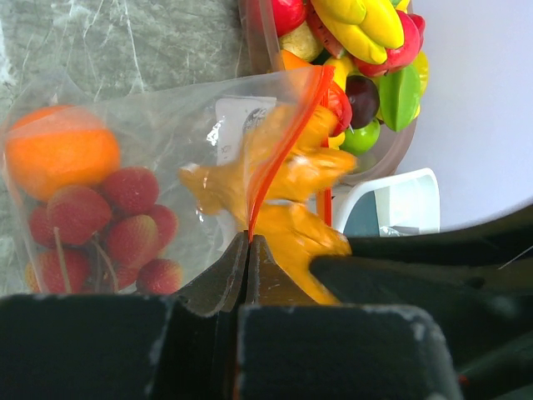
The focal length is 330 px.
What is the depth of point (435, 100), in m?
0.657
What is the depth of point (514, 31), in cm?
56.4
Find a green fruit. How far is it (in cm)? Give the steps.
Location: (398, 87)
Edge pixels: (380, 97), (420, 97)
Size in pixels = 420 - 380 = 40 px
Actual size ≈ 5.9 cm
Depth = focal length * actual size / size in pixels = 330 * 5.9 / 40 = 48.7 cm
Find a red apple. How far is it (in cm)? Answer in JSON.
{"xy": [402, 56], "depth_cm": 39.3}
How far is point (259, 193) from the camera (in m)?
0.168
